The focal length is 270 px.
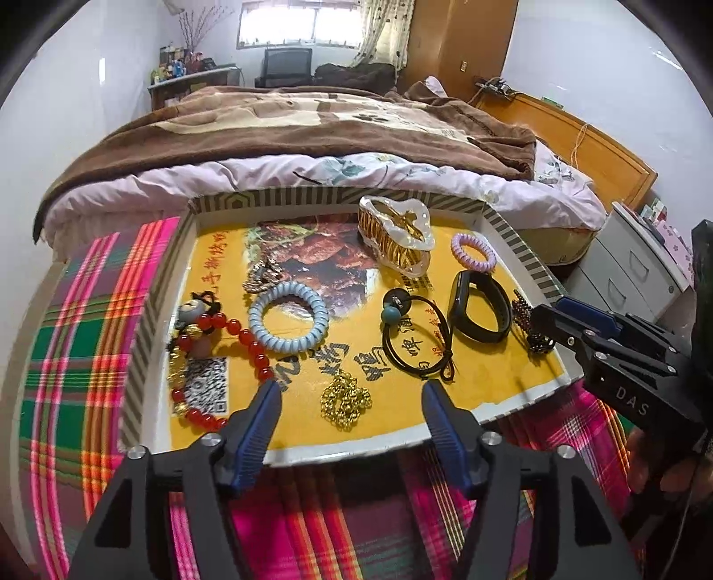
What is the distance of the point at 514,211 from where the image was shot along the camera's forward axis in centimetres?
60.1

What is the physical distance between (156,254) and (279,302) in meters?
0.15

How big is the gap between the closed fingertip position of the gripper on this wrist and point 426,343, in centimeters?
7.5

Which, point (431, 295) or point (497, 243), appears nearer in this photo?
point (431, 295)

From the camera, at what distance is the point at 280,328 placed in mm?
175

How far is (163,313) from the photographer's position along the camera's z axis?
0.16 metres

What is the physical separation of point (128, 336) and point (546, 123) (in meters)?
1.93

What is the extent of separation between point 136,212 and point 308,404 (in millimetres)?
559

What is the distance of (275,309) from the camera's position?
184mm

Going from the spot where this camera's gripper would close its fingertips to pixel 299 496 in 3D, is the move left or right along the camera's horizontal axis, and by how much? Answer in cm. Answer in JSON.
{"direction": "left", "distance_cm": 2.8}

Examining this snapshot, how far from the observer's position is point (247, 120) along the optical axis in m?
0.65

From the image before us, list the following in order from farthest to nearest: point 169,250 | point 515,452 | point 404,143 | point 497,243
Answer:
point 404,143, point 497,243, point 169,250, point 515,452

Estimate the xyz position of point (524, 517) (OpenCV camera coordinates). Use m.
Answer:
(0.110, 0.132, 0.112)

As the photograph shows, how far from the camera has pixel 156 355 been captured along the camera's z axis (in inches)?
5.54

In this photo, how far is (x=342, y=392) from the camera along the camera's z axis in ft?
0.51

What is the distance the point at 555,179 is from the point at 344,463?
119.3cm

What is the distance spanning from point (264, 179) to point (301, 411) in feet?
1.49

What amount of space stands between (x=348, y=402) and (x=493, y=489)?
0.344 feet

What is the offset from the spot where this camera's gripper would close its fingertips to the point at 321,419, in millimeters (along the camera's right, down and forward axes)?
(-18, 25, 13)

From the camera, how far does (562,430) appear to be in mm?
152

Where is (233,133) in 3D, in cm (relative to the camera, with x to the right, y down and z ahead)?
(-31.6, -47.0, 55.8)

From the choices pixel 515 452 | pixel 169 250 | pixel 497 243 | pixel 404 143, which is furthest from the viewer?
pixel 404 143

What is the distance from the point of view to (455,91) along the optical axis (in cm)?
140.3

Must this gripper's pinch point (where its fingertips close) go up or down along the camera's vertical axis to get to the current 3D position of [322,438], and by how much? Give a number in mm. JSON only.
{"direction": "down", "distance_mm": 34}

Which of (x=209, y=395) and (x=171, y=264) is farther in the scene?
(x=171, y=264)

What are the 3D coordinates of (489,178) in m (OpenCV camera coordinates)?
(0.373, -0.366, 0.618)

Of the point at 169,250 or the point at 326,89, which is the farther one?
the point at 326,89
